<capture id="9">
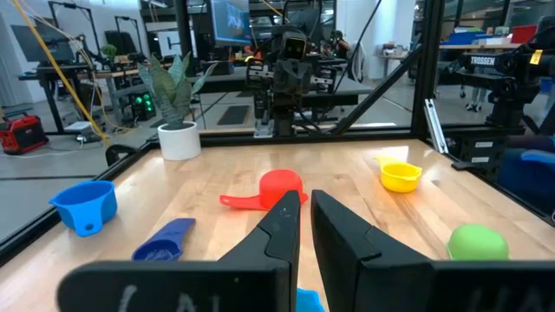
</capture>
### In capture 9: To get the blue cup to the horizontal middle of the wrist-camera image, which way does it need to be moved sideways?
right

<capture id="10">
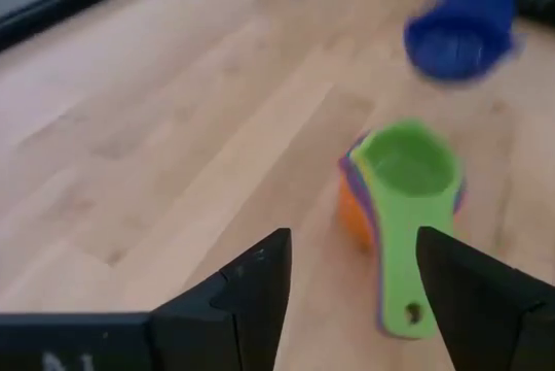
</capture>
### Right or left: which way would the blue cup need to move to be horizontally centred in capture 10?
left

